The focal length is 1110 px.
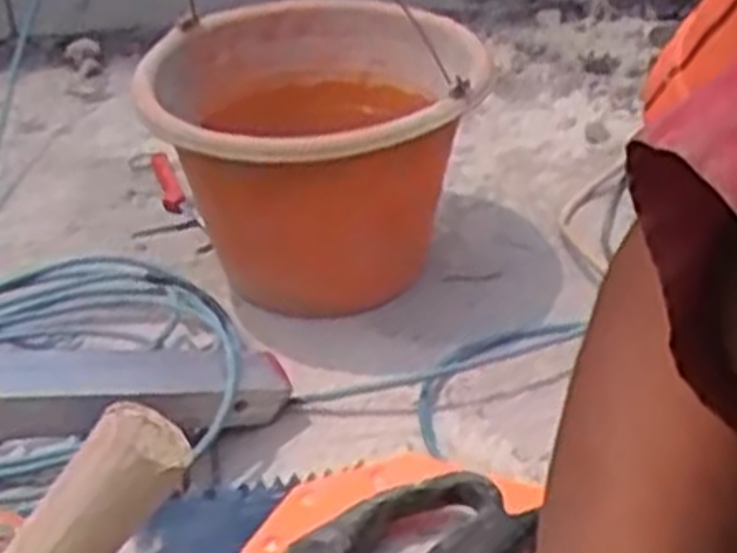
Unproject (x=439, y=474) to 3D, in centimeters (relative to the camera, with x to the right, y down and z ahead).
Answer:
(4.1, 11.3, 63.2)

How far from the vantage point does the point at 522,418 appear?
72.2cm

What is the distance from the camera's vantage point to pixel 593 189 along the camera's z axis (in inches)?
37.65

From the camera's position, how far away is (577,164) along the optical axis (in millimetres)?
1008

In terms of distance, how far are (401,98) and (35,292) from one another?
35.2 cm

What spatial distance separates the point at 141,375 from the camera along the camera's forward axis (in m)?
0.66

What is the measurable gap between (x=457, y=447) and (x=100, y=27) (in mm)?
841

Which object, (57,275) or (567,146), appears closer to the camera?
(57,275)

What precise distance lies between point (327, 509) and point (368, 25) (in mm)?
472

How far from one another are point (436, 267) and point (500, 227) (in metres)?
0.08

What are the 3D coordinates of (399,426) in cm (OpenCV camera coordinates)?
(2.1, 9.7, 71.8)

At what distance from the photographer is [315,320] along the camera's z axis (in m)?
0.82

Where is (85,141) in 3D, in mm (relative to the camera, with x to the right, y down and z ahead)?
(-285, -136, 1122)

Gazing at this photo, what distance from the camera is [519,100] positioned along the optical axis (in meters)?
1.11

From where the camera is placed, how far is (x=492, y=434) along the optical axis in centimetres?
71.1

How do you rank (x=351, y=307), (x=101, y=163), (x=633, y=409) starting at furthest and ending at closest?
(x=101, y=163)
(x=351, y=307)
(x=633, y=409)

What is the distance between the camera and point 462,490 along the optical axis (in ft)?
2.07

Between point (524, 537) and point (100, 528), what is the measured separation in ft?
0.94

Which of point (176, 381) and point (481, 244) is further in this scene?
point (481, 244)

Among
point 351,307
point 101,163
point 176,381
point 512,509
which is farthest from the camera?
point 101,163

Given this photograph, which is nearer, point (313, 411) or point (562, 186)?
point (313, 411)

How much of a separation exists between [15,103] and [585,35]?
2.057 ft

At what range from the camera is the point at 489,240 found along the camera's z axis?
0.91m
